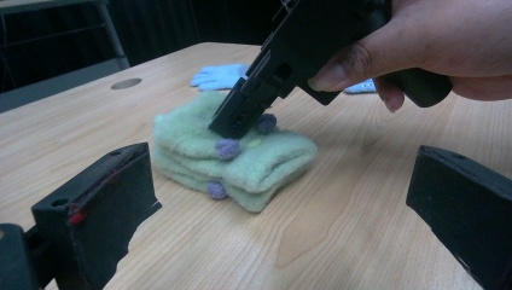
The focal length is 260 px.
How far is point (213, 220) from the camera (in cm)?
17.1
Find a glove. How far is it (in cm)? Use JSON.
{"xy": [217, 76], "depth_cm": 37.8}
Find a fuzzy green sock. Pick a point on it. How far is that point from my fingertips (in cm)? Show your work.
Where the fingertips would meet: at (278, 162), depth ≈ 11.4 cm
Fuzzy green sock: at (240, 169), depth ≈ 16.6 cm
Forward = object depth − fingertip depth = 16.6 − 11.4 = 5.2 cm
Right of the fingertips ≈ -1.9 cm
Down from the fingertips ≈ 0.8 cm
Total distance = √(forward² + right² + down²) = √(5.2² + (-1.9)² + 0.8²) = 5.6 cm
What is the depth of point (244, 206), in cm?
17.1
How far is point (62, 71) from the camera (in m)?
1.46
